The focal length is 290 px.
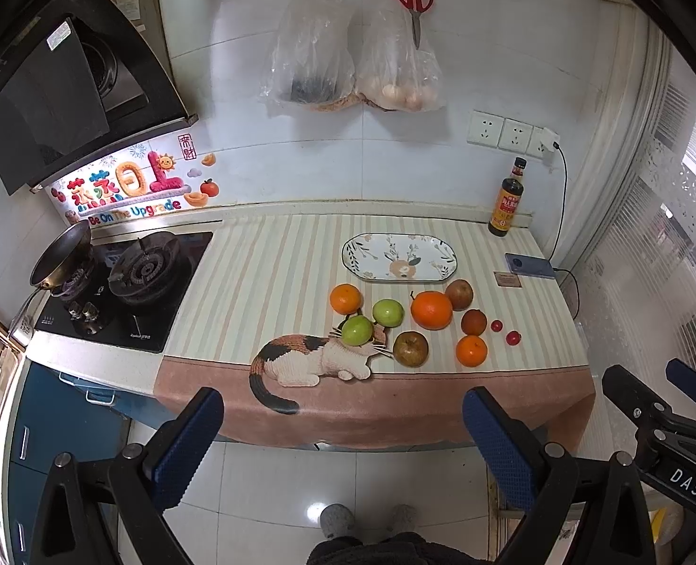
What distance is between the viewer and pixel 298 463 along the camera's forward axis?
3.370 feet

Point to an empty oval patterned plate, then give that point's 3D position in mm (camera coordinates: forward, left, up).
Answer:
(400, 264), at (676, -122, 44)

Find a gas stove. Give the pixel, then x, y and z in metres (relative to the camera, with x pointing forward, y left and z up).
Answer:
[123, 290], at (0.598, 0.592, -0.008)

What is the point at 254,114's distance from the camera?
23.14 inches

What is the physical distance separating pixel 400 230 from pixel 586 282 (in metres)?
0.582

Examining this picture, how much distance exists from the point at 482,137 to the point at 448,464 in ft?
3.962

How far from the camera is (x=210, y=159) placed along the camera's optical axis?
2.216ft

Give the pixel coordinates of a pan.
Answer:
(62,261)

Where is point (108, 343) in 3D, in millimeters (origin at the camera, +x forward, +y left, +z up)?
(533, 602, -142)

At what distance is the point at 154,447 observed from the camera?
65 mm

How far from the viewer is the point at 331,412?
461 mm

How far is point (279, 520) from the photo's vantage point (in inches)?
33.55

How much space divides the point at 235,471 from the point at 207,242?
3.142ft

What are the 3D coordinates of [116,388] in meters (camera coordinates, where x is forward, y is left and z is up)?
(0.479, 0.539, -0.234)

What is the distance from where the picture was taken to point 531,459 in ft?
0.200

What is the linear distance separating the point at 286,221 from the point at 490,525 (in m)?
1.427

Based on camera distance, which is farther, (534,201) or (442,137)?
(534,201)

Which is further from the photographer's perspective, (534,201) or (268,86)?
(534,201)

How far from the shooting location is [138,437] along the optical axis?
1.017 metres

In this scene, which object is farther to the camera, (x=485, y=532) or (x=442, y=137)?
(x=485, y=532)
